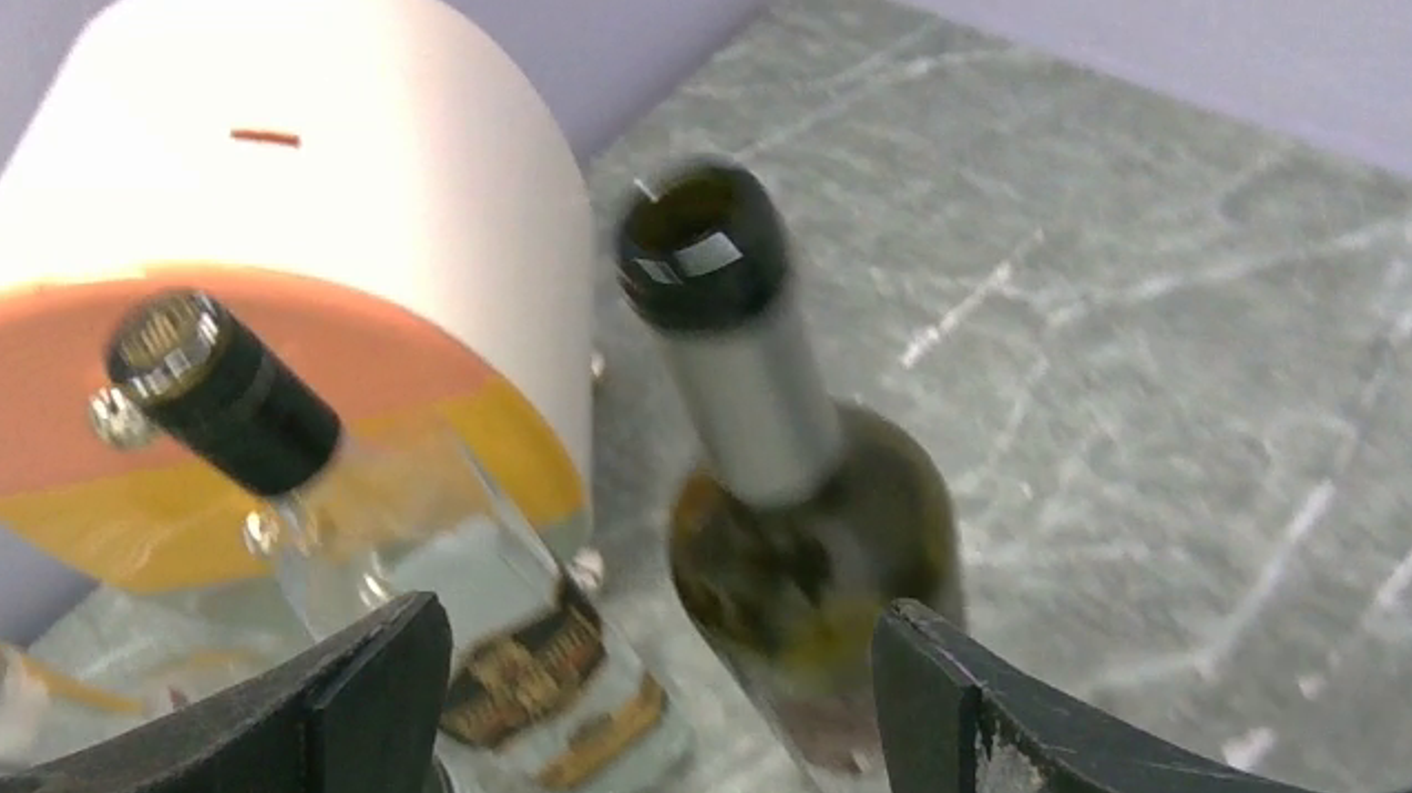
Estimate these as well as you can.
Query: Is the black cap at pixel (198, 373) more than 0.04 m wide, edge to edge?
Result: no
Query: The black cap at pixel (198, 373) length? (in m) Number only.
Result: 0.051
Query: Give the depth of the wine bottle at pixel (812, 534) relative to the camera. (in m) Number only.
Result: 0.214
